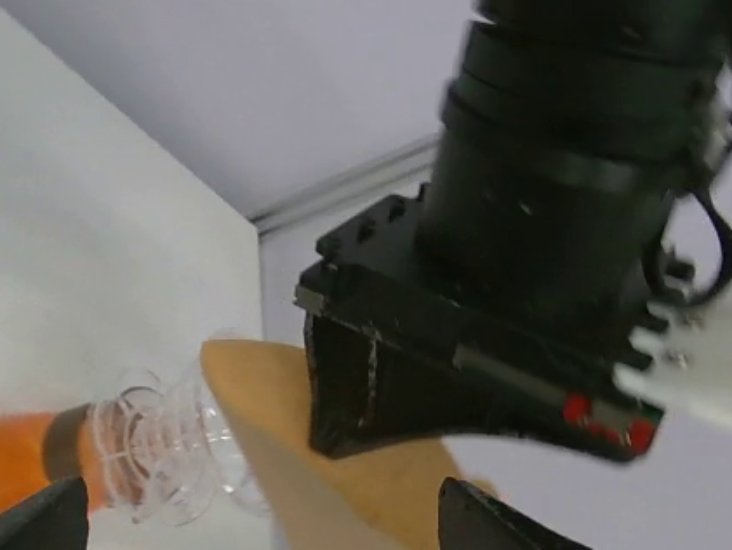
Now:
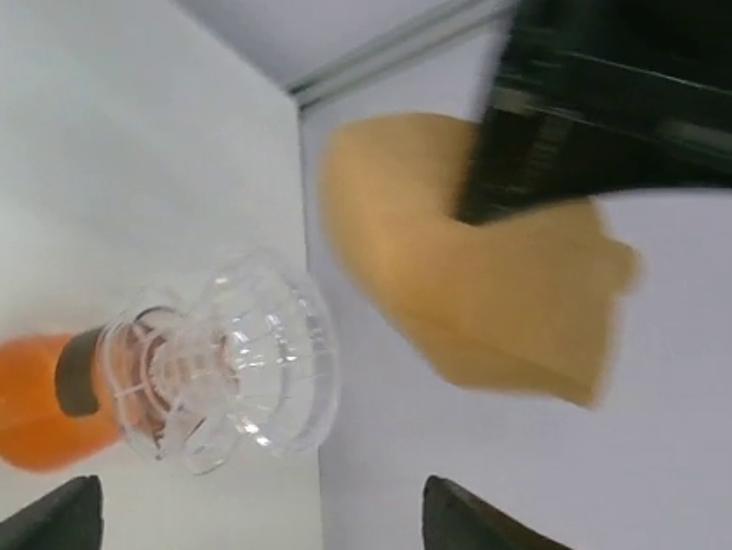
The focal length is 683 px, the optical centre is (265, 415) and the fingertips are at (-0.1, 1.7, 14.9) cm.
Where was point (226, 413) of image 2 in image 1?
[201, 477]
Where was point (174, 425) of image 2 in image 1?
[153, 490]
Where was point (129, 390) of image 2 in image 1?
[114, 456]
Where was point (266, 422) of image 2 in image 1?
[239, 485]
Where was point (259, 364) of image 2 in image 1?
[229, 438]
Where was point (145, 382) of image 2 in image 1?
[127, 450]
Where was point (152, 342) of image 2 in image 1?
[133, 416]
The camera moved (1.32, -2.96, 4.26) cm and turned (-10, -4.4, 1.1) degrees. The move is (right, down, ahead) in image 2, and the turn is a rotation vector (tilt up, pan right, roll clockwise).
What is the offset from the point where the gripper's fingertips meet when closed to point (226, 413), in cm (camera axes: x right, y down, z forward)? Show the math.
Match in image 1: (201, 477)
Lens distortion: small
Without the rotation = (201, 477) rotated by (10, 4.4, -1.1) degrees = (254, 358)
Disparity in y = 358 − 413 = -55 px
Pixels from centre = 358 − 415 = -57 px
Depth = (focal length × move down − pixels from centre × move ahead) / disparity = (683 × (-2.96) − (-57) × 4.26) / (-55) = (-2021.68 − (-242.82)) / (-55) = -1778.86 / (-55) = 32.3 cm
Right of the camera = (x − centre x) × depth / focal length = (226 − 265) × 32.3 / 683 = -1.8 cm
Down from the camera = (y − centre y) × depth / focal length = (413 − 415) × 32.3 / 683 = -0.1 cm
From the fingertips = (right, down, depth) − fingertips = (-1.8, -0.1, 32.3) − (-0.1, 1.7, 14.9) = (-1.7, -1.8, 17.4) cm
Between the fingers? no
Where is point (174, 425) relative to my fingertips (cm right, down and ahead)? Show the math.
Match in image 1: (153, 490)
Lens distortion: small
Without the rotation = (153, 490) rotated by (10, 4.4, -1.1) degrees = (207, 372)
Disparity in y = 372 − 425 = -53 px
Pixels from centre = 372 − 415 = -43 px
Depth = (focal length × move down − pixels from centre × move ahead) / disparity = (683 × (-2.96) − (-43) × 4.26) / (-53) = (-2021.68 − (-183.18)) / (-53) = -1838.5 / (-53) = 34.7 cm
Right of the camera = (x − centre x) × depth / focal length = (174 − 265) × 34.7 / 683 = -4.6 cm
Down from the camera = (y − centre y) × depth / focal length = (425 − 415) × 34.7 / 683 = 0.5 cm
From the fingertips = (right, down, depth) − fingertips = (-4.6, 0.5, 34.7) − (-0.1, 1.7, 14.9) = (-4.5, -1.2, 19.8) cm
Between the fingers? no
